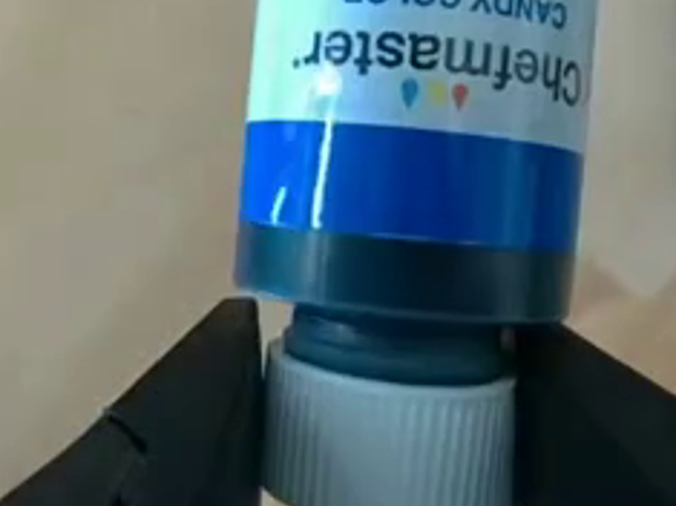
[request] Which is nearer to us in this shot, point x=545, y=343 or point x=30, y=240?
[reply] Pretty sure it's point x=545, y=343.
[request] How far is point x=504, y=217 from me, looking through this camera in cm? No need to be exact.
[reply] 9 centimeters or so.
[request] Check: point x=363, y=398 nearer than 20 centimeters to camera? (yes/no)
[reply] Yes
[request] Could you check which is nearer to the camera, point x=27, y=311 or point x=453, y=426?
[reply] That would be point x=453, y=426.
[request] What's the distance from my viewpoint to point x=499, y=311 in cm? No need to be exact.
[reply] Around 9 centimeters.
